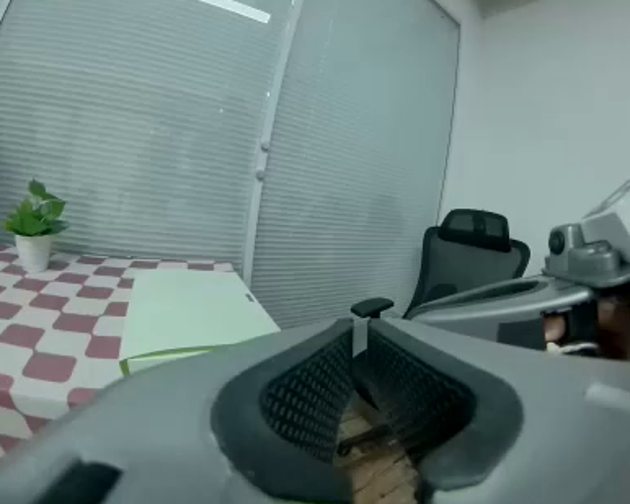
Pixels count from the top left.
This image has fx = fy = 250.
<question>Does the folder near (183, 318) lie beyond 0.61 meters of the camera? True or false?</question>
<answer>False</answer>
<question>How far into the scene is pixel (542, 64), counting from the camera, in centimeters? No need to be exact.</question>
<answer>83 centimeters</answer>
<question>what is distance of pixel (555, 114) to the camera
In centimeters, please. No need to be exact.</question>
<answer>82 centimeters</answer>
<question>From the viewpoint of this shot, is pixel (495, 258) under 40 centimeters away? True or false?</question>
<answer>False</answer>
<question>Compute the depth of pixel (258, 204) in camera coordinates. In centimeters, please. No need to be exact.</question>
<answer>90 centimeters</answer>
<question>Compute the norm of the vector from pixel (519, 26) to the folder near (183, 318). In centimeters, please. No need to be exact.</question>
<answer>238 centimeters</answer>
